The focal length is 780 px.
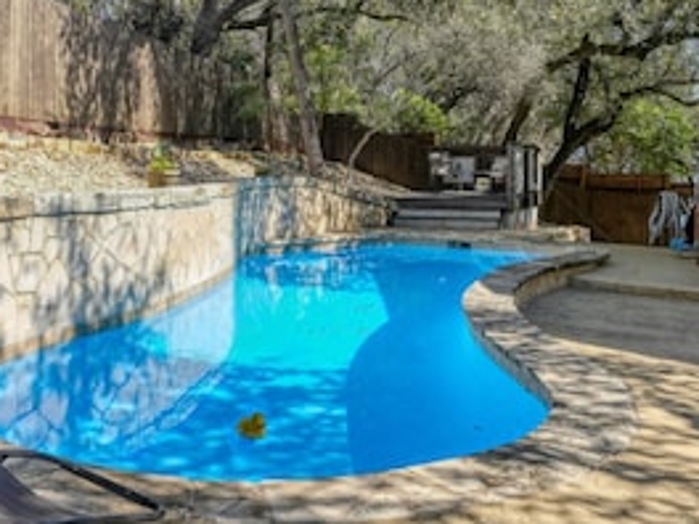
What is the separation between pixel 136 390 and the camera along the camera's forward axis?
6117 millimetres

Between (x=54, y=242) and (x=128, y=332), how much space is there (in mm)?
1446

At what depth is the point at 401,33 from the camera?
17.2 m

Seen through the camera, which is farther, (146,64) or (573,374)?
(146,64)

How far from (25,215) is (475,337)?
3811mm

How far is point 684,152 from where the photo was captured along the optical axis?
2251 centimetres

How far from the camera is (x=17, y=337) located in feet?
19.2

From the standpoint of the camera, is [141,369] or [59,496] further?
[141,369]

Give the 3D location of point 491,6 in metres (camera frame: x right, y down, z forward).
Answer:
(2.18, -4.09, 12.44)

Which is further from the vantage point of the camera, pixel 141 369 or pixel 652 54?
pixel 652 54

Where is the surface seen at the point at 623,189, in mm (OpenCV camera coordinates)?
(6384, -1865, 19747)

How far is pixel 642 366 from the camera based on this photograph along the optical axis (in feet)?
20.2

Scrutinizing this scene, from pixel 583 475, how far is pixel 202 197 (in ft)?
20.7

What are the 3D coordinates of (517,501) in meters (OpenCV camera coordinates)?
(0.67, 0.97, 3.55)

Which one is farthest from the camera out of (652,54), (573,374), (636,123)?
(636,123)

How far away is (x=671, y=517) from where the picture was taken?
353 centimetres

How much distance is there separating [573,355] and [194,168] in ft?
28.1

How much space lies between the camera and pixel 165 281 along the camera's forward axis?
8.36 meters

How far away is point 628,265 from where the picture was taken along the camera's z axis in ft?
39.9

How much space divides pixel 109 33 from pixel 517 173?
8656 mm

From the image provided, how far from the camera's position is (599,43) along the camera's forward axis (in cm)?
1620

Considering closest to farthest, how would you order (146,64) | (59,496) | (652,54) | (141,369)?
(59,496) < (141,369) < (146,64) < (652,54)

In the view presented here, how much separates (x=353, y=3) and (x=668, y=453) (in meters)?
13.0
